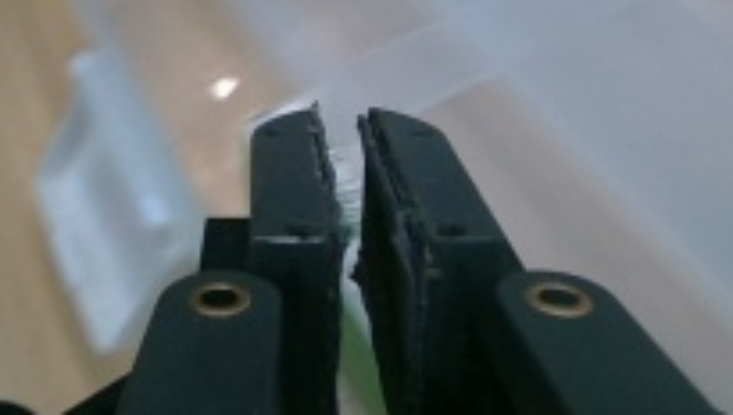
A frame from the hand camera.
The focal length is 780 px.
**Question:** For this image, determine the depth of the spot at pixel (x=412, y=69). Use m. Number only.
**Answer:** 0.319

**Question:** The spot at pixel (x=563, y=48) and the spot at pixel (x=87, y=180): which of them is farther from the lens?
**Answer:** spot at pixel (x=563, y=48)

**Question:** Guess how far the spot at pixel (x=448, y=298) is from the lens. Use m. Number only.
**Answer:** 0.081

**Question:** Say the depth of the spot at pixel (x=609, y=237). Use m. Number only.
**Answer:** 0.291

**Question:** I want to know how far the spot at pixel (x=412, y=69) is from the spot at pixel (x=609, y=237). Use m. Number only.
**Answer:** 0.098

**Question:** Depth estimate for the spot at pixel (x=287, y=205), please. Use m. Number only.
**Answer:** 0.089

